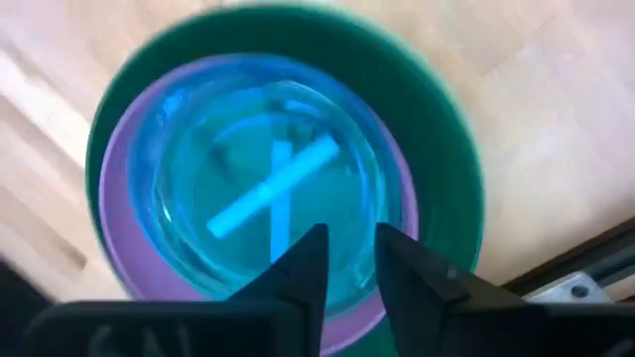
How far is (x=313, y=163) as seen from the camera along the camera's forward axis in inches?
7.19

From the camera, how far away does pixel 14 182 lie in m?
0.311

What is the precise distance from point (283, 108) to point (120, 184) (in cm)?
11.3

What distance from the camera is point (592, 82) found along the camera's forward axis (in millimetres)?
176

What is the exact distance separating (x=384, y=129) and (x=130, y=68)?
142mm

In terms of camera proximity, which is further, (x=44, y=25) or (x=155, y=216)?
(x=44, y=25)

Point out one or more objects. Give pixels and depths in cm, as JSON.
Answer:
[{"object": "small cyan-blue plate", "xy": [268, 188], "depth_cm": 19.3}]

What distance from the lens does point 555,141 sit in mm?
191

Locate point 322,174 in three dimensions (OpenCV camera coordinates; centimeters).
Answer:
(0.2, -0.4, 18.4)

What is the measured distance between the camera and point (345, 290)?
197mm

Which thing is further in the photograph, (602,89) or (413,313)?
(602,89)

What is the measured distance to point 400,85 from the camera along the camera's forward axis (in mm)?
156

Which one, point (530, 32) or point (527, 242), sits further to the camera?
point (527, 242)

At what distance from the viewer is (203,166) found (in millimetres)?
196

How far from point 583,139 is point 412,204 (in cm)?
11.4

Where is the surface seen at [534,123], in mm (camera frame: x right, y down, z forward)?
(128, -34, 190)

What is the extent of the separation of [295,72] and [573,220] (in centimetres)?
19.7

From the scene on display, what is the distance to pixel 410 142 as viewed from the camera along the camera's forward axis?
0.165 m
